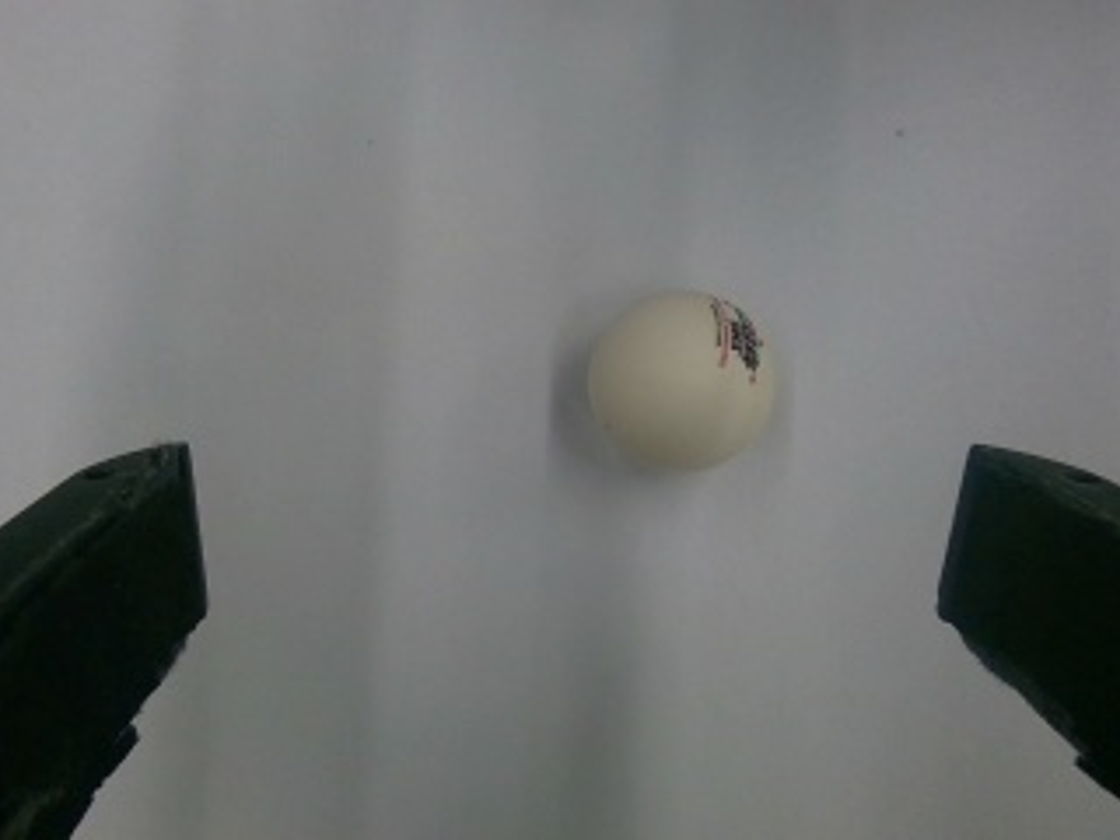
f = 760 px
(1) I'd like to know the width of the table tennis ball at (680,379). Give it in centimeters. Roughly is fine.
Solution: ~4 cm
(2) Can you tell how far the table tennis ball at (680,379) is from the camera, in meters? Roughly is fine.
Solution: ~0.15 m
